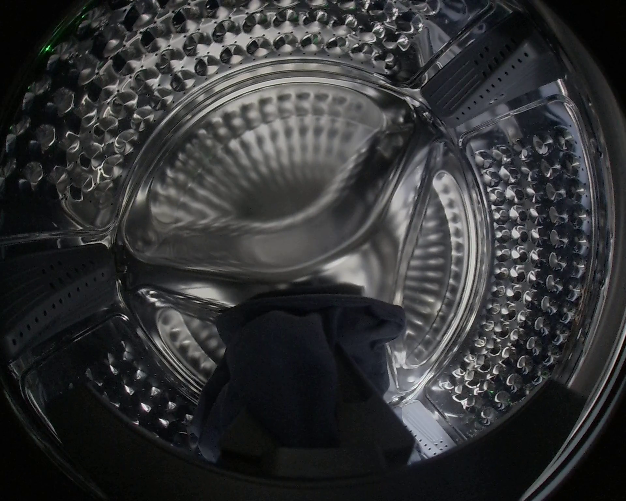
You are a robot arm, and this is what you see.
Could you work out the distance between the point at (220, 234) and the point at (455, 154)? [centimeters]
approx. 31.4 centimeters
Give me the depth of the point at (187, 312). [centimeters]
approx. 14.8 centimeters
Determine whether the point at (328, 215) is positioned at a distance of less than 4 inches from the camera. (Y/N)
N
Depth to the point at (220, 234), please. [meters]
approx. 0.149 meters
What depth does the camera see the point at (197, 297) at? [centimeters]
approx. 14.2 centimeters
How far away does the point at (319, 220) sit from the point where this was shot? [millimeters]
approx. 145 millimeters
